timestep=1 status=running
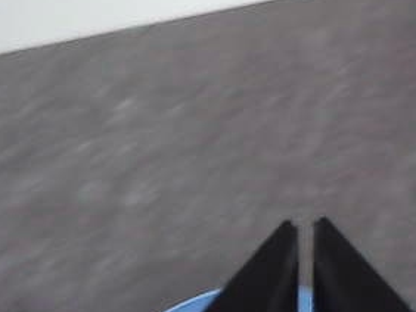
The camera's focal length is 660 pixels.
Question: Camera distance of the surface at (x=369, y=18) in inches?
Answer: About 27.0 inches.

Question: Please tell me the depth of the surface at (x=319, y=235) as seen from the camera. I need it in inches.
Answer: About 4.5 inches.

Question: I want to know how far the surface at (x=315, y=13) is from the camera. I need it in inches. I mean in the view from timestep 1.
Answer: About 29.2 inches.

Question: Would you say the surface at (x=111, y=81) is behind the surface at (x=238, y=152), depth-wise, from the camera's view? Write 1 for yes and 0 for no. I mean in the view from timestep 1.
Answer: 1

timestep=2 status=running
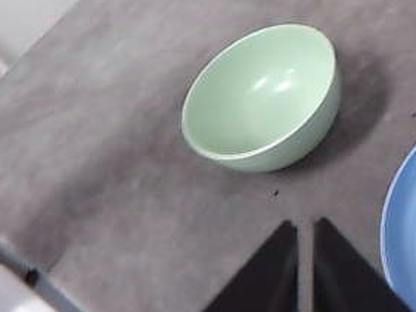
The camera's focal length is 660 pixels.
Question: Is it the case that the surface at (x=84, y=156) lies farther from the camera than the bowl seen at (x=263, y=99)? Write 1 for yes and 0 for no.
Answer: 1

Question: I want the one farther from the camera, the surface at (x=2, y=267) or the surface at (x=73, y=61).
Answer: The surface at (x=73, y=61).

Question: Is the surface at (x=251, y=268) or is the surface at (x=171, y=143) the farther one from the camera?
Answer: The surface at (x=171, y=143).

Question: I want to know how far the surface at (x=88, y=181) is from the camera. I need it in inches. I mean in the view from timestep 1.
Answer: About 25.6 inches.

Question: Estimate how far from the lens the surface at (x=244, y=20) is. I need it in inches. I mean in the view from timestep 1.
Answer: About 31.8 inches.

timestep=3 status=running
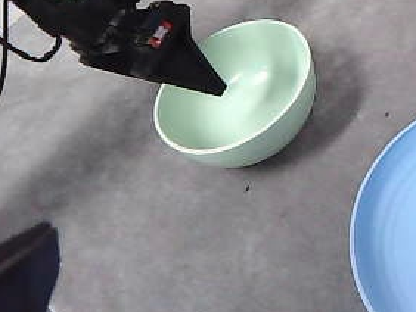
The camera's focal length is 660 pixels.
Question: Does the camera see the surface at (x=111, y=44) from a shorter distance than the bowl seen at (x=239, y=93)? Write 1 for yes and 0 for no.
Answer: 1

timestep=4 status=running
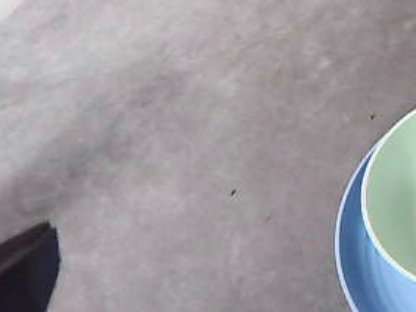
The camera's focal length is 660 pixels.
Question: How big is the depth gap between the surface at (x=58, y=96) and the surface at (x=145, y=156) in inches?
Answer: About 4.6 inches.

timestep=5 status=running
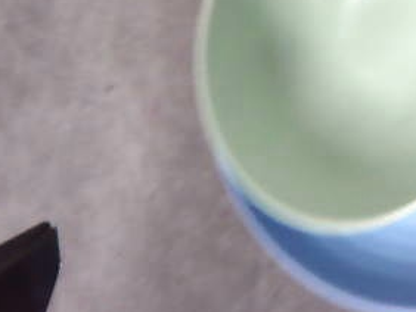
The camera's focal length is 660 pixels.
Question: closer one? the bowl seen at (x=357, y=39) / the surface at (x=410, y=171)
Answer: The surface at (x=410, y=171).

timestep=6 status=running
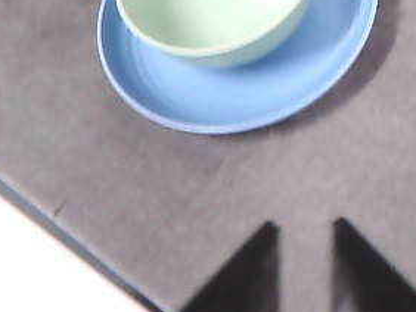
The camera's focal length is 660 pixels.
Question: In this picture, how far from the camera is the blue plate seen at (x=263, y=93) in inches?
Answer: About 17.1 inches.

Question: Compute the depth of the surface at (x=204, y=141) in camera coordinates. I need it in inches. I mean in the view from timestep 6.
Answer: About 17.5 inches.

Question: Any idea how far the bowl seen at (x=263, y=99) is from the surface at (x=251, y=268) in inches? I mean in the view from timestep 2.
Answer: About 18.8 inches.

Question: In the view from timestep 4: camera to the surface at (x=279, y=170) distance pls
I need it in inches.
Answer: About 20.0 inches.

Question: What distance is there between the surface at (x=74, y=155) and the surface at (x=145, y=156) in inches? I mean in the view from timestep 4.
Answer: About 3.3 inches.

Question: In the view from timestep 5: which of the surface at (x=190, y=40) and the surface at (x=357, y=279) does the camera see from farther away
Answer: The surface at (x=190, y=40).

